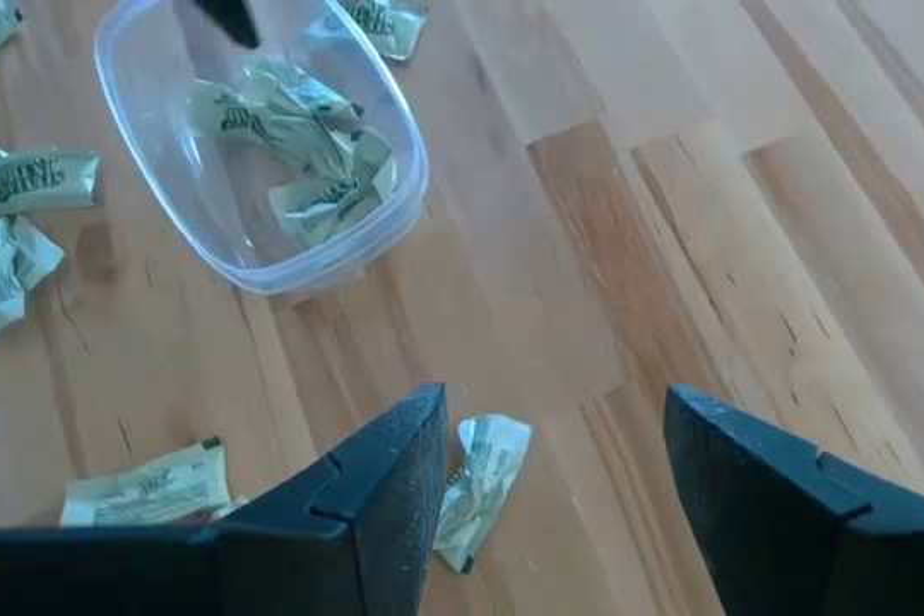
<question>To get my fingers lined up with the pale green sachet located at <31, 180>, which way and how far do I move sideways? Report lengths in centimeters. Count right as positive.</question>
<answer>-22.7</answer>
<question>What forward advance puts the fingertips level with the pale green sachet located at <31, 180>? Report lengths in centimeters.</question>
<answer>15.7</answer>
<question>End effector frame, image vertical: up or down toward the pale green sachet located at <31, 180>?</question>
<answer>up</answer>
